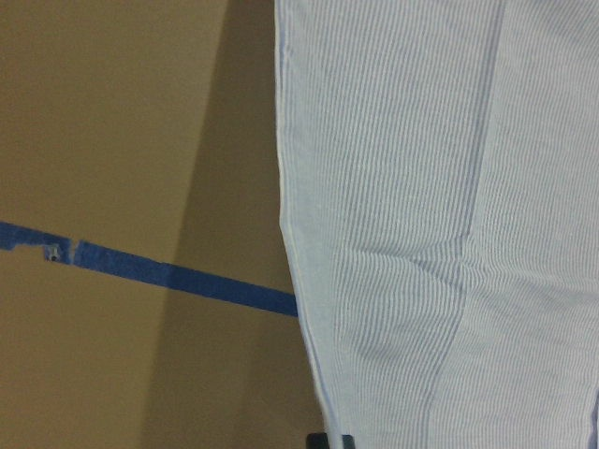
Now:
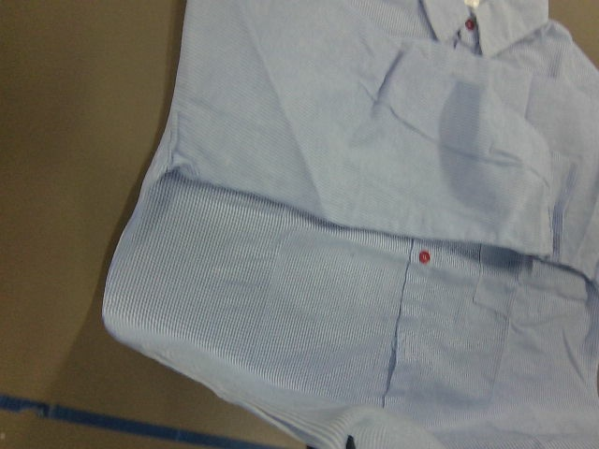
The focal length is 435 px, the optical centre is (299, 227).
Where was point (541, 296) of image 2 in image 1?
out of view
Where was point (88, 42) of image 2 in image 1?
out of view
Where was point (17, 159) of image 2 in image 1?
out of view
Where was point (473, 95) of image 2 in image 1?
out of view
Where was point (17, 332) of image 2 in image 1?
out of view
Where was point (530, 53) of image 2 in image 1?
out of view
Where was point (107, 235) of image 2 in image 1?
out of view
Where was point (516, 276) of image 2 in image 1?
out of view
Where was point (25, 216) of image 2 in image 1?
out of view
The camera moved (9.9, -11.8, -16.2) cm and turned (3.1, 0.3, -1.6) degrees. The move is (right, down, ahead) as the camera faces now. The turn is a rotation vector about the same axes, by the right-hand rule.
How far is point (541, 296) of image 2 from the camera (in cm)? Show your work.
Same point in image 1: out of view, so can't triangulate
Depth ≈ 48.9 cm
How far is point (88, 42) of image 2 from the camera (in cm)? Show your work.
Same point in image 1: out of view, so can't triangulate
Depth ≈ 33.4 cm
